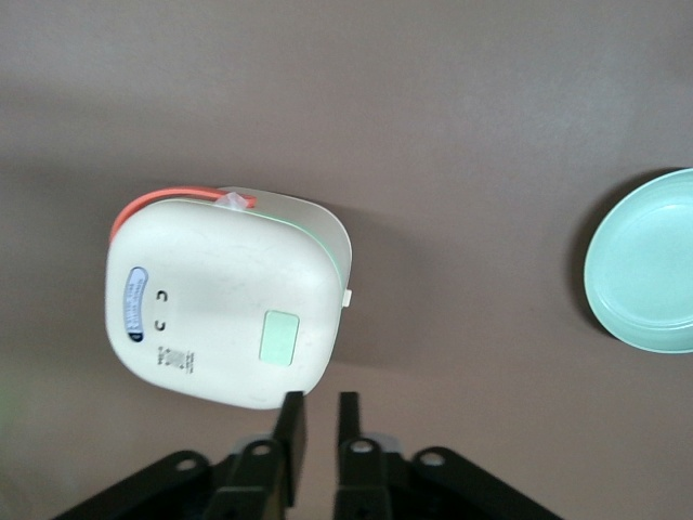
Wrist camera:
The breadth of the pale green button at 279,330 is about twenty-five millimetres.
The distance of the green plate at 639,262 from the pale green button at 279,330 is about three hundred eighty-eight millimetres.
